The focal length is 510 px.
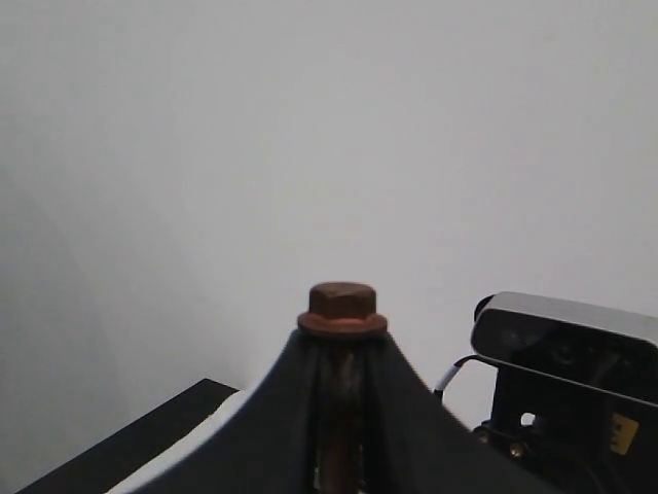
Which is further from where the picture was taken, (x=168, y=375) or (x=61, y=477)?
(x=168, y=375)

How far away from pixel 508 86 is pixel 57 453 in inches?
39.33

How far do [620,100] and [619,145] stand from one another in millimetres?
45

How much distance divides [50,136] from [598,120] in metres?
0.790

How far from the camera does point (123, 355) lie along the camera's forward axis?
0.864m

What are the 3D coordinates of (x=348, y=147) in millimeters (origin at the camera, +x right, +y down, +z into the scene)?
(23, -98, 646)

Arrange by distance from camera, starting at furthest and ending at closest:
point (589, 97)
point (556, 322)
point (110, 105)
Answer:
point (110, 105) → point (589, 97) → point (556, 322)

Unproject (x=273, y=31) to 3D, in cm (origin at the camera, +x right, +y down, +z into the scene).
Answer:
(-7.1, -24.8, 65.3)

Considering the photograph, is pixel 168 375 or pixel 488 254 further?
pixel 168 375

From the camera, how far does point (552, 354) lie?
7.68 inches

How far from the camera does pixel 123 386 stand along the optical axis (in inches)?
34.51

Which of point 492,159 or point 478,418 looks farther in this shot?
point 478,418

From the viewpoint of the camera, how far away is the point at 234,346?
30.72 inches

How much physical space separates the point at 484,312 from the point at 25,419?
41.67 inches

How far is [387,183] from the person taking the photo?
24.99 inches

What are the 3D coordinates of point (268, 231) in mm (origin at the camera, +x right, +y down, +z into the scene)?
(-86, 9, 717)

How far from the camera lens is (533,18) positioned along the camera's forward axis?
0.536 m

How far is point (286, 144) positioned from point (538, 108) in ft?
1.020

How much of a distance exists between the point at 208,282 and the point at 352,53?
0.397 m

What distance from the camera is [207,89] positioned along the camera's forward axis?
708 millimetres

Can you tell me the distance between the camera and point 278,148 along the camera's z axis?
2.248 feet

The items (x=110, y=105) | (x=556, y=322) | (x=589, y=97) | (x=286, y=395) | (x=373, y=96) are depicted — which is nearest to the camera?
(x=286, y=395)

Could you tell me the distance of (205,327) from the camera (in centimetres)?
79.3
